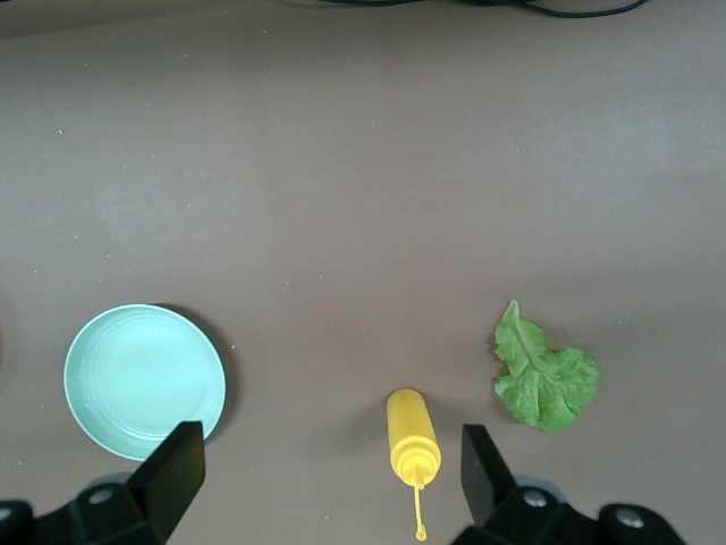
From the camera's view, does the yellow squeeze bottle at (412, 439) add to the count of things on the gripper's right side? yes
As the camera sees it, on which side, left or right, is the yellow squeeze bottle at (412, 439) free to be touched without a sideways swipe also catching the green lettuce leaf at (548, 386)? left
